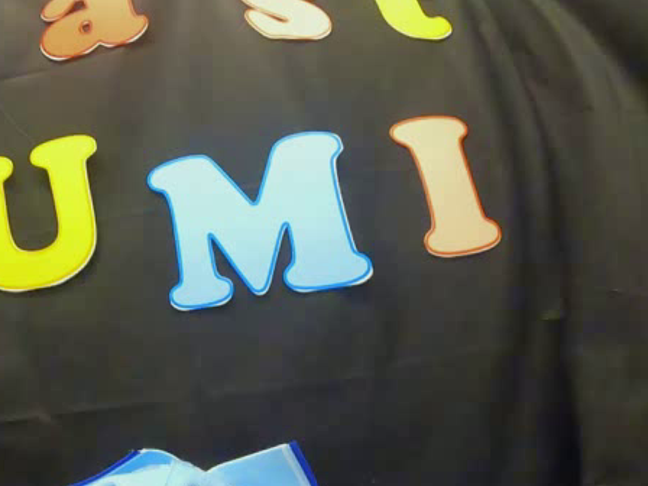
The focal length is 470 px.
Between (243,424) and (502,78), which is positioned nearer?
(243,424)

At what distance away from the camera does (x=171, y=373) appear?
74.3 centimetres

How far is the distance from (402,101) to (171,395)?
74.5 centimetres

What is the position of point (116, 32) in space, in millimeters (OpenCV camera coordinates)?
(-355, -506, 782)

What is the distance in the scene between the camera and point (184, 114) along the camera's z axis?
79.1 cm

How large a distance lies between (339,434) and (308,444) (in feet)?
0.190

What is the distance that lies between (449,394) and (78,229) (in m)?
0.750

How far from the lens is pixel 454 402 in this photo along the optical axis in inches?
31.07

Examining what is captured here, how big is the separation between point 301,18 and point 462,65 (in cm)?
32.9

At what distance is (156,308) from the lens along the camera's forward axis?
0.759m

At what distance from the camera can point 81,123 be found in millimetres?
763

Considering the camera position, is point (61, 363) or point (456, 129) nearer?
point (61, 363)

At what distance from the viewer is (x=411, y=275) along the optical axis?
2.616 feet

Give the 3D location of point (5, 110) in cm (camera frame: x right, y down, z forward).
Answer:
(-57.7, -33.4, 72.4)

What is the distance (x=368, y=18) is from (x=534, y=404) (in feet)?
2.958

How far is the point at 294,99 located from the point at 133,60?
1.035 ft

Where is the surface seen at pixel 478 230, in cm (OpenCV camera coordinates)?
(28.6, -3.7, 82.0)

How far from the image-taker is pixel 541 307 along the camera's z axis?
826 millimetres

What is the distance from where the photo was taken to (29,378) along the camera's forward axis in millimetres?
682

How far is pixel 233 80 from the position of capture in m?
0.803
